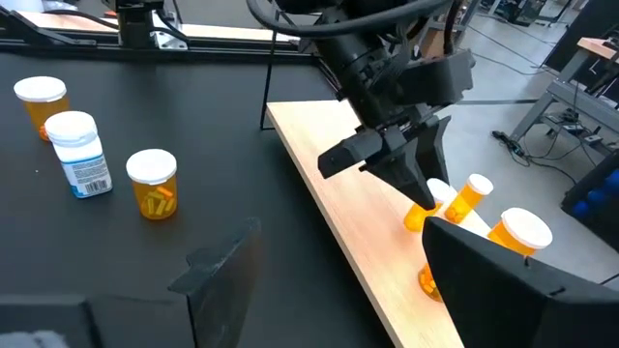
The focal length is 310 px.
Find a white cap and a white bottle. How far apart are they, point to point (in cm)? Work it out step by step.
White cap: at (151, 163), depth: about 31.1 cm
White bottle: at (70, 126), depth: about 29.9 cm
Gap in the image plane: about 8.2 cm
Depth gap = 31.1 - 29.9 = 1.2 cm
Distance = sqrt(gap in the image plane^2 + depth gap^2) = sqrt(8.2^2 + 1.2^2) = 8.3 cm
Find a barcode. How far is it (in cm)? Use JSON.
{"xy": [95, 187], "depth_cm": 33.7}
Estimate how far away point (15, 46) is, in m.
0.488
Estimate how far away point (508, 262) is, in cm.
7.0
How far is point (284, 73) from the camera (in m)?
0.655
